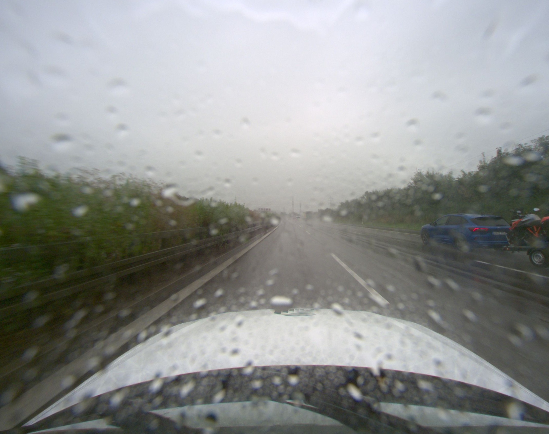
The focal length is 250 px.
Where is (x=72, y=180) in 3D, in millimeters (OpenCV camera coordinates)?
(-2901, -514, 3768)

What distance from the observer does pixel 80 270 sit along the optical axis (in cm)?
385

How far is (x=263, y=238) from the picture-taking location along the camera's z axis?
1847cm

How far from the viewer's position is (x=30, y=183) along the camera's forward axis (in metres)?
3.40

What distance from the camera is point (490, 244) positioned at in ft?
27.1

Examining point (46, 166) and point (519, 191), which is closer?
point (46, 166)

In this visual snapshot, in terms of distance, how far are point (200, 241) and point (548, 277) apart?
958 centimetres

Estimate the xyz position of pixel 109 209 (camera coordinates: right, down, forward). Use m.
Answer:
(-2.88, -0.13, 4.54)

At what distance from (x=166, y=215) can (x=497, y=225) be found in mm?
10867

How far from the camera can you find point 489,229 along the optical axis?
837 cm

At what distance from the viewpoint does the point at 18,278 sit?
323 cm

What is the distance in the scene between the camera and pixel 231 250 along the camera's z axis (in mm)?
11093

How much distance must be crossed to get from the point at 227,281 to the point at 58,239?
3203 mm

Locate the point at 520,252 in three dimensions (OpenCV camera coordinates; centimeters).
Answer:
(826, 116, 768)

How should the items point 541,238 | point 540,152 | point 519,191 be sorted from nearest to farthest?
point 541,238 < point 540,152 < point 519,191

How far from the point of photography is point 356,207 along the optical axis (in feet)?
227

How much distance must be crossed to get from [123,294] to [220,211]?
255 inches

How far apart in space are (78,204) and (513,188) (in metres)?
31.4

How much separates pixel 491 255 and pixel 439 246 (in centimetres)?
304

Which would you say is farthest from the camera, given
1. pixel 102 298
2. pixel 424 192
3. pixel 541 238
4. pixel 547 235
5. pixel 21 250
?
pixel 424 192

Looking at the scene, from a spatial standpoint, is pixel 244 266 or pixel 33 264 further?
pixel 244 266

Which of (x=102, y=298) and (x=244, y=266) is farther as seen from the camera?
(x=244, y=266)

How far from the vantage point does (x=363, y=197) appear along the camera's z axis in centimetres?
6178
